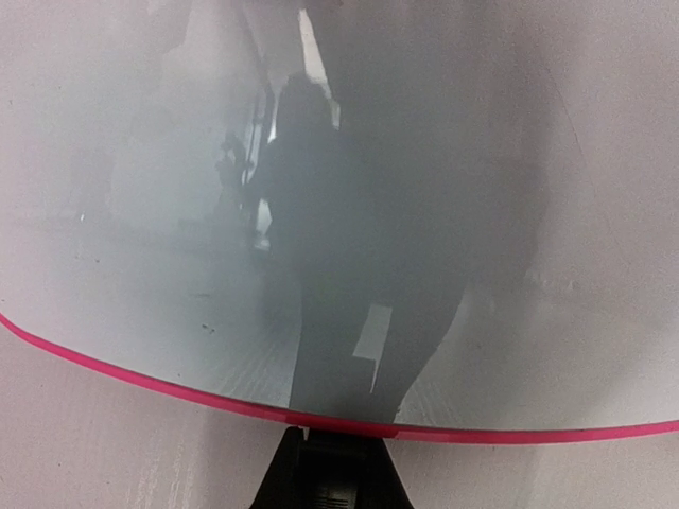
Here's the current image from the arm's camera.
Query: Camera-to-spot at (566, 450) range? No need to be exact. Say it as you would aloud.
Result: ten centimetres
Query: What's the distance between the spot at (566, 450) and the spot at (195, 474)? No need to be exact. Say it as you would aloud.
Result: twelve centimetres
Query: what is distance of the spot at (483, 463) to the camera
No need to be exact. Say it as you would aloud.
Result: ten centimetres
